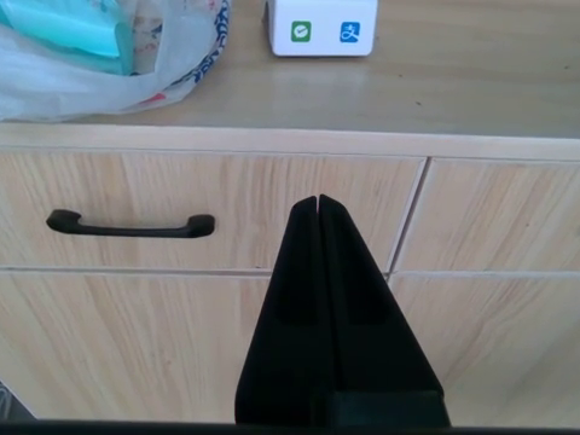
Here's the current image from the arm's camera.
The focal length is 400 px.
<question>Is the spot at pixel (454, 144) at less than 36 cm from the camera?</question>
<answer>yes</answer>
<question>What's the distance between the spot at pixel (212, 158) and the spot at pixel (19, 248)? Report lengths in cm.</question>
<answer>21.3 cm</answer>
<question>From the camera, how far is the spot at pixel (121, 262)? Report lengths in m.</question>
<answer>0.369 m</answer>
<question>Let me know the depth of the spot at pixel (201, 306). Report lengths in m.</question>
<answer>0.414 m</answer>
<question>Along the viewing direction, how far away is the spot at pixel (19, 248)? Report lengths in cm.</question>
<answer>35.8 cm</answer>
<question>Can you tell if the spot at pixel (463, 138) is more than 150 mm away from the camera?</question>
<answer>yes</answer>
